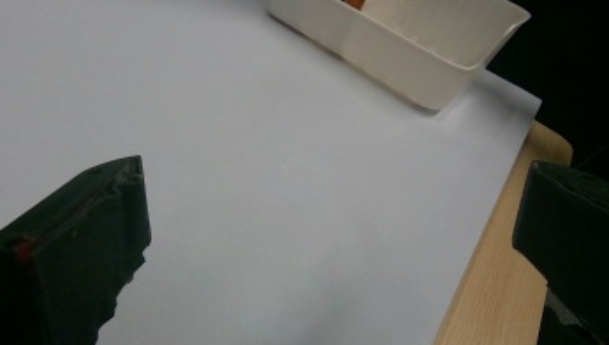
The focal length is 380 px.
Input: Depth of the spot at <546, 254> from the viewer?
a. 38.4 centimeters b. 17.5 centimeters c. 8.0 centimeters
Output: c
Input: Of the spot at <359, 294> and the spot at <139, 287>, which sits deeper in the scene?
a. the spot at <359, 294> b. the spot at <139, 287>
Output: a
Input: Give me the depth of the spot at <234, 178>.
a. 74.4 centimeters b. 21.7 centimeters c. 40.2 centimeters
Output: b
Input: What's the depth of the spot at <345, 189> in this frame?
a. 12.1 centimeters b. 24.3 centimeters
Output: b
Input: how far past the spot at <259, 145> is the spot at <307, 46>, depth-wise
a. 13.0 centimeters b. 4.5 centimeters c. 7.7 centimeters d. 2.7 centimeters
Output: a
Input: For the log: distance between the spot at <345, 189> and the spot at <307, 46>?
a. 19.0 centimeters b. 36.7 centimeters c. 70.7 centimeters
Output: a
